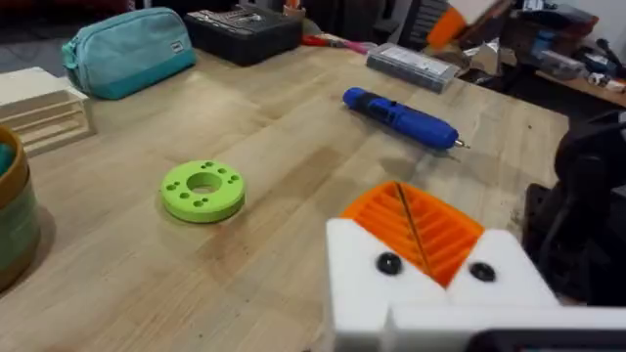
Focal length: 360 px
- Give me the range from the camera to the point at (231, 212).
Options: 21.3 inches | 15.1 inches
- 15.1 inches
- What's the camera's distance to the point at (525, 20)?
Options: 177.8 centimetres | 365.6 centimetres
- 177.8 centimetres
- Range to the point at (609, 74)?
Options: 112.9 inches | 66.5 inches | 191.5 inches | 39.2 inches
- 66.5 inches
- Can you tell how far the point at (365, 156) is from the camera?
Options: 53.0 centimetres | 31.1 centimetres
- 53.0 centimetres
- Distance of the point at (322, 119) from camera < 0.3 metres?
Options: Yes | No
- No
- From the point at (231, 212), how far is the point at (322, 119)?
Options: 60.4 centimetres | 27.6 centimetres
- 27.6 centimetres
